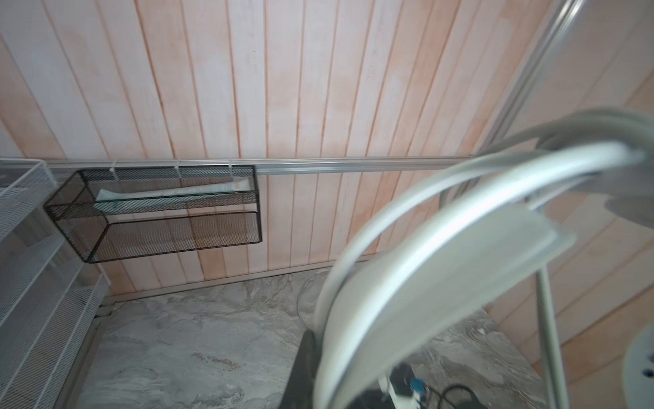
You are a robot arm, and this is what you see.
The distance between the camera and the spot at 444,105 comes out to 66 cm.
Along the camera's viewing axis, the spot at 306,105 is 55 cm out.
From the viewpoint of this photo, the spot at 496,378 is 62 cm away.
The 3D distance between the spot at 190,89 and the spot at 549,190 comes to 56 cm.
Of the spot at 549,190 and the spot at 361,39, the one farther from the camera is the spot at 361,39.
